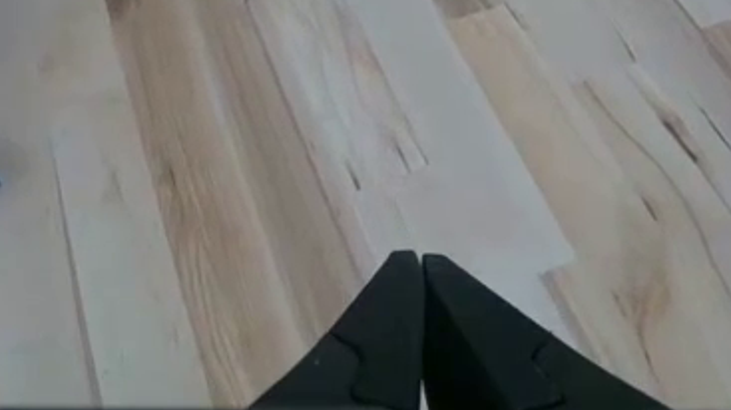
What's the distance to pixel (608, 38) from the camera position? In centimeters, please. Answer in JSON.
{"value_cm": 35.5}

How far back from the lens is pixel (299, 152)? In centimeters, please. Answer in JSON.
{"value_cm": 32.7}

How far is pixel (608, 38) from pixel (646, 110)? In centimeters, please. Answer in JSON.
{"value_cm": 4.8}

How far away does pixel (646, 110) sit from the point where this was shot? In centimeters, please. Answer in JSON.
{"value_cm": 33.6}

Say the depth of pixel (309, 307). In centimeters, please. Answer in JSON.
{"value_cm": 29.5}

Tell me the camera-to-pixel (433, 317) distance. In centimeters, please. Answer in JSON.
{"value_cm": 8.6}

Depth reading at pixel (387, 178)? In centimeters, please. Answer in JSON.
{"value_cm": 32.1}

